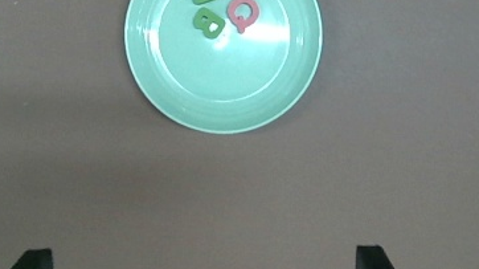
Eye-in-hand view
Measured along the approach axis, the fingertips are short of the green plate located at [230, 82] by 37.1cm.
